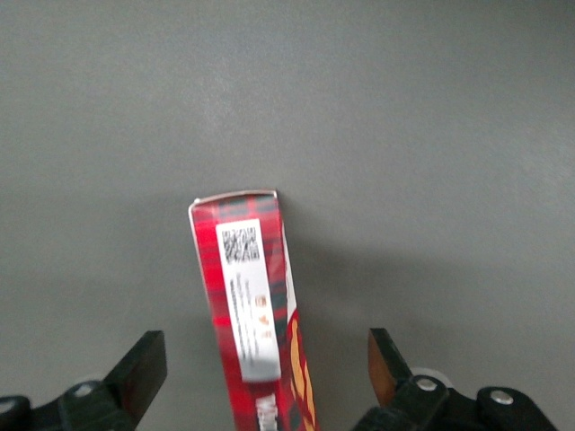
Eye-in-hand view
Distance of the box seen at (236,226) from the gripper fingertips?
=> Around 2.0 inches, I'd say.
